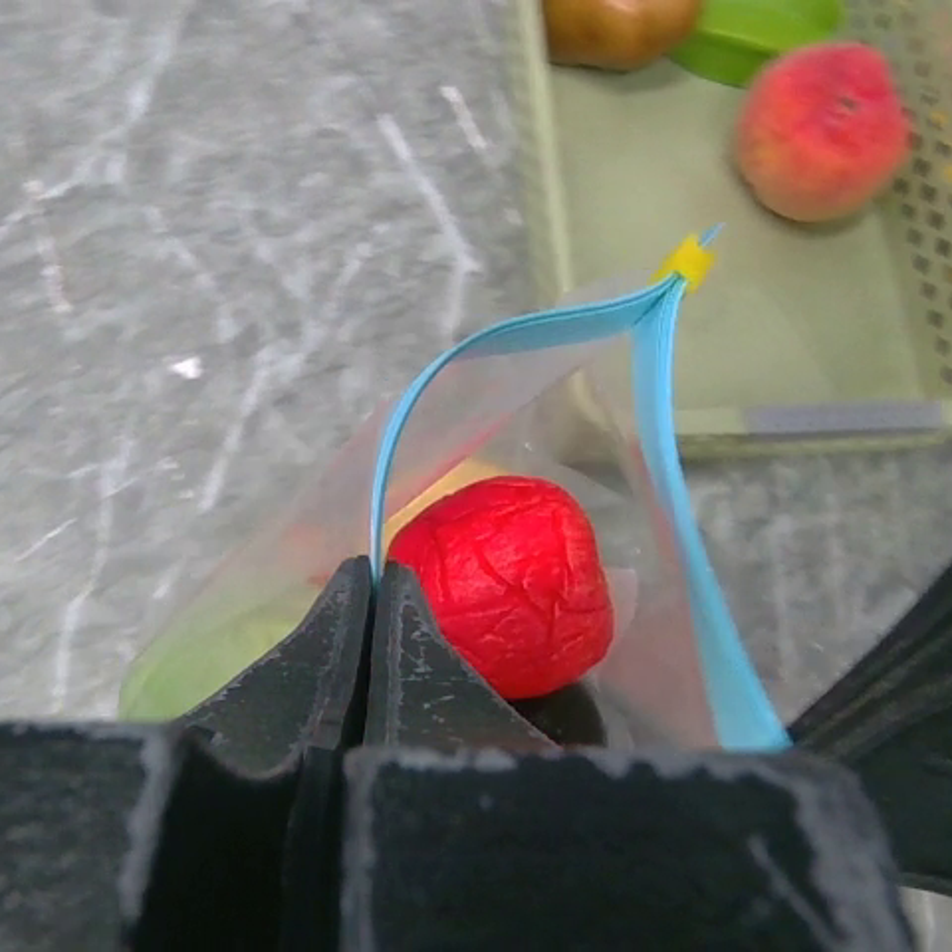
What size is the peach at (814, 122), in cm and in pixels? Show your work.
Actual span ≈ 8.0 cm
Endpoints: (791, 53), (846, 217)
Span in pixels = sqrt((846 - 791)^2 + (217 - 53)^2) = 173 px
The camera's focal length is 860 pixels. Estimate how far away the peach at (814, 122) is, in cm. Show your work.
Depth = focal length * actual span / span in pixels = 860 * 8.0 / 173 = 39.8 cm
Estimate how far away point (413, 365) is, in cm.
41.2
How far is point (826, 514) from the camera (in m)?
0.406
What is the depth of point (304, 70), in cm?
45.4
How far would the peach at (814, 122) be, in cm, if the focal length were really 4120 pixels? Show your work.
Depth = focal length * actual span / span in pixels = 4120 * 8.0 / 173 = 190.5 cm
